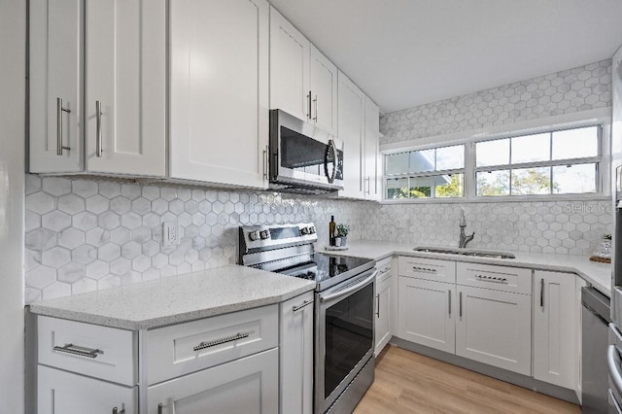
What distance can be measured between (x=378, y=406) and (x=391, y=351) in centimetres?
77

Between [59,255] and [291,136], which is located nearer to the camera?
[59,255]

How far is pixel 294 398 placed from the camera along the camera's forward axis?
1.21 meters

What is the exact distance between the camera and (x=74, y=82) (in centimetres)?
91

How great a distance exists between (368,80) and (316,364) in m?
2.30

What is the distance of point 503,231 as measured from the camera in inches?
98.8

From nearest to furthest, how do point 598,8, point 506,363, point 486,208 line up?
point 598,8 < point 506,363 < point 486,208

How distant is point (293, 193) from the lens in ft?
7.28

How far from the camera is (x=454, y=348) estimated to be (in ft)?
7.23

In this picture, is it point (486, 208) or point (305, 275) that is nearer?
point (305, 275)

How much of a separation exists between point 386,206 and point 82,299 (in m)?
2.85

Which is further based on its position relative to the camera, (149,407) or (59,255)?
(59,255)

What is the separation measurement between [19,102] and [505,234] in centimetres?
333

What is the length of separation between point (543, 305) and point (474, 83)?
6.36ft

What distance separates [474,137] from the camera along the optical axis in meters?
2.66

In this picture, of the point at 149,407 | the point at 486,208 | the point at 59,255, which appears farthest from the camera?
the point at 486,208

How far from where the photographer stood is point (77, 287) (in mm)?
1097

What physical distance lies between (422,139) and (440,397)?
2372 mm

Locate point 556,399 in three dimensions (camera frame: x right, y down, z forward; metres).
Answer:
(1.70, 1.34, 1.85)

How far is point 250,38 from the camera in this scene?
142 centimetres

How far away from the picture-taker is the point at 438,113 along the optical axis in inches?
114

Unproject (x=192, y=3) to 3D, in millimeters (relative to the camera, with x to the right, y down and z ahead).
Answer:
(-508, -877, 1148)

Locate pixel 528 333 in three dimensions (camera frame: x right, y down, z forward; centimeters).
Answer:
(157, 91, 192)
